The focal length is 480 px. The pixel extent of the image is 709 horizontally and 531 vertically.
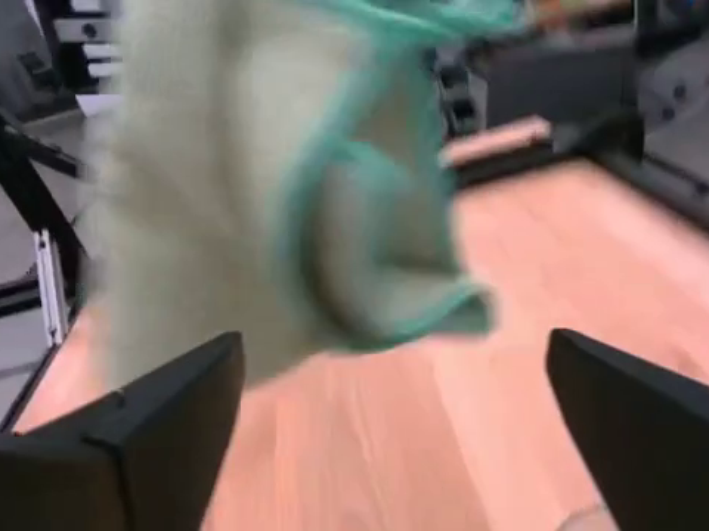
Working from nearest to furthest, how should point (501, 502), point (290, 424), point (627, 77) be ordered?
point (501, 502) < point (290, 424) < point (627, 77)

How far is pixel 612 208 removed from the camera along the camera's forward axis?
0.54 metres

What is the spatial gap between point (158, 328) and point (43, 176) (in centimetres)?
54.0

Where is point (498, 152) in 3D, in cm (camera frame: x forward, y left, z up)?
(70.1, -21.0, 16.5)

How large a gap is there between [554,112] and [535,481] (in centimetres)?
179.4

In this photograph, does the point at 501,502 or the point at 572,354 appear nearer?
the point at 572,354

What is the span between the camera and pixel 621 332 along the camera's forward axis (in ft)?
1.29

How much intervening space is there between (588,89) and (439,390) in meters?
1.72

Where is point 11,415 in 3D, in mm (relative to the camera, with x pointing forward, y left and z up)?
(485, 355, -155)

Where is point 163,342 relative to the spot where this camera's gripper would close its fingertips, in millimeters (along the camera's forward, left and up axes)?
(61, 78, -9)

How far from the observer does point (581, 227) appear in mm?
528

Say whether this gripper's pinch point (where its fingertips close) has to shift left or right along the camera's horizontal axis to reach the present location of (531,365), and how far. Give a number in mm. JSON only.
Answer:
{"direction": "right", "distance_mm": 134}

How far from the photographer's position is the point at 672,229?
0.49 metres

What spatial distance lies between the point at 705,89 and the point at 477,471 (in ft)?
10.53

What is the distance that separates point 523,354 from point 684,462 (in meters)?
0.35

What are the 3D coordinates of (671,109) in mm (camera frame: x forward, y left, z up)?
(2562, -1697, 835)

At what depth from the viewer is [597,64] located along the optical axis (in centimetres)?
169.6

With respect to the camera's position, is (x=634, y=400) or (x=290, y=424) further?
(x=290, y=424)

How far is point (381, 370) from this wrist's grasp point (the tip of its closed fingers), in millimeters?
321

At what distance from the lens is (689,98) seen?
2.64 metres

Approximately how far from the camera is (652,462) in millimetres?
75

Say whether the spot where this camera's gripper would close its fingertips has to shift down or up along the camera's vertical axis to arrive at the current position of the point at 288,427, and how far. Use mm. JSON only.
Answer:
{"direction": "down", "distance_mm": 114}

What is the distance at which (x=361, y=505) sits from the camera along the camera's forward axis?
32.3 centimetres

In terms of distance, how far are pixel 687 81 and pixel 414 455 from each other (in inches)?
127.03

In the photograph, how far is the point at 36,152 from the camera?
56.1 centimetres

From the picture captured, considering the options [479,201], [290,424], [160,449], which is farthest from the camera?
[479,201]

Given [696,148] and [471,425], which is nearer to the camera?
[471,425]
